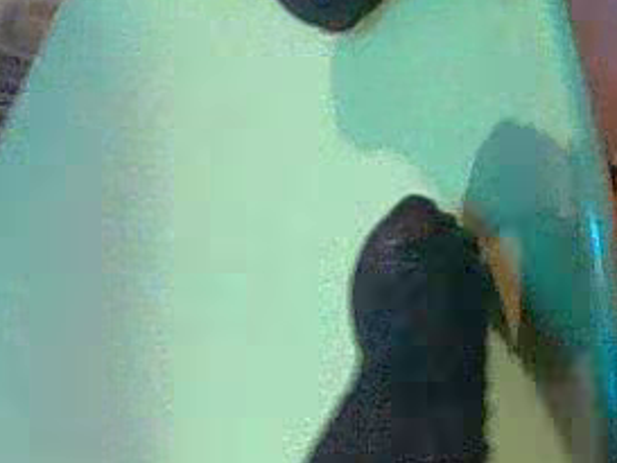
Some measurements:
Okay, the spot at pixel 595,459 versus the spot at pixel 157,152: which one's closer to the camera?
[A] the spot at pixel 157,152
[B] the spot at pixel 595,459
[B] the spot at pixel 595,459
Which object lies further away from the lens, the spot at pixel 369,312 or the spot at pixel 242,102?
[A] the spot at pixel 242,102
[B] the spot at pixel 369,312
[A] the spot at pixel 242,102
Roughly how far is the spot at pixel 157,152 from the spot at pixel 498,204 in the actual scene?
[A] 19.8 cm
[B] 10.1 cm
[B] 10.1 cm
